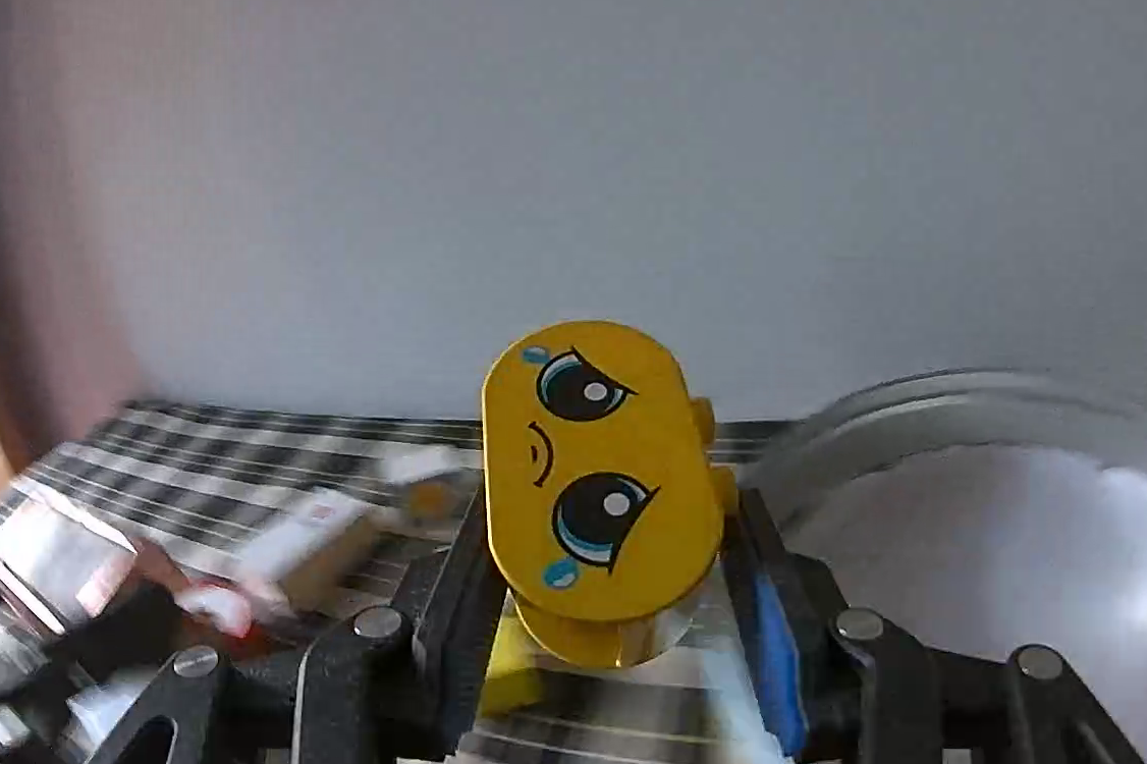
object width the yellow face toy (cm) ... 4
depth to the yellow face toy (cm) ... 10
